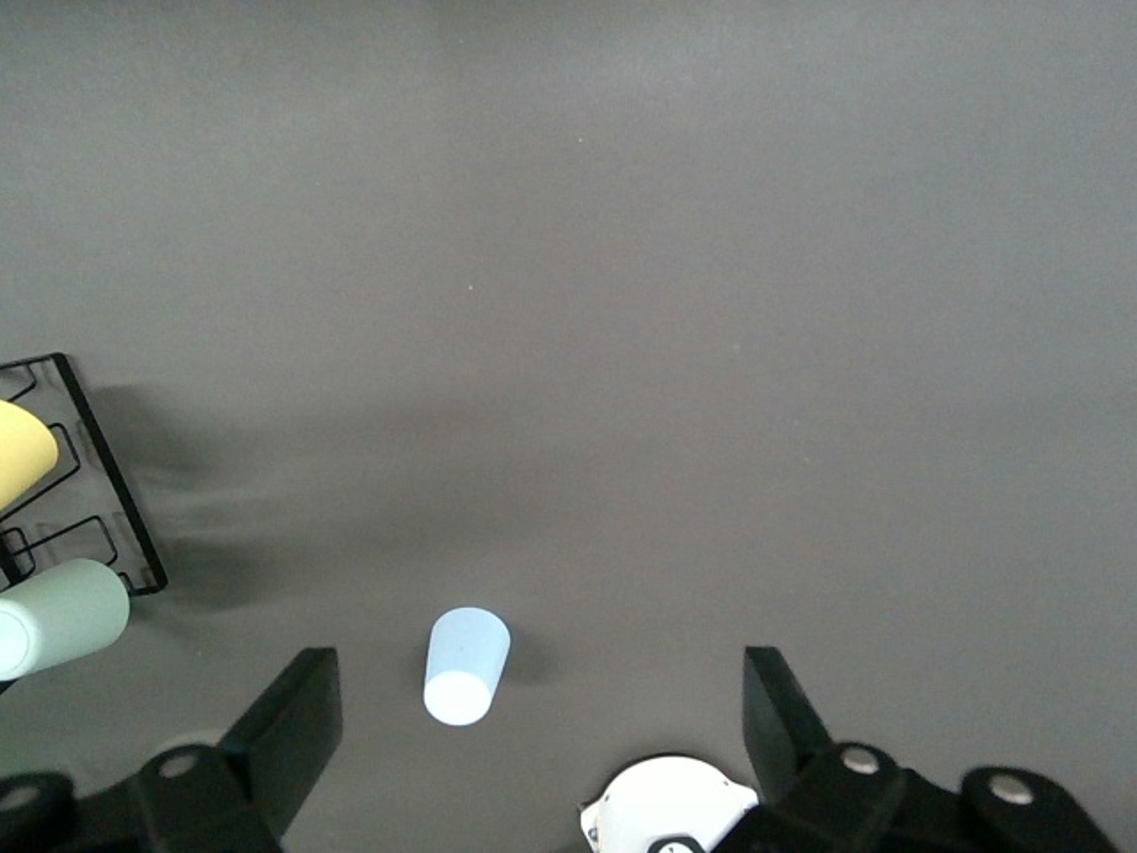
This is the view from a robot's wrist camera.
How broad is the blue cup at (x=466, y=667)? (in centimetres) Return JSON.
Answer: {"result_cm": 6.7}
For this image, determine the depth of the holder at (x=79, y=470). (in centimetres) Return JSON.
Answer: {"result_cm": 59.8}
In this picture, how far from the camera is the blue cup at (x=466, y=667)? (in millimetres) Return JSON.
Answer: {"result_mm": 579}
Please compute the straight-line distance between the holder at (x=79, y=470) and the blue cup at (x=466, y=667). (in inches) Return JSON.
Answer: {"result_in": 15.0}
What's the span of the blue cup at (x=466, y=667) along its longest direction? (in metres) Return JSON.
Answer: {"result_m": 0.107}
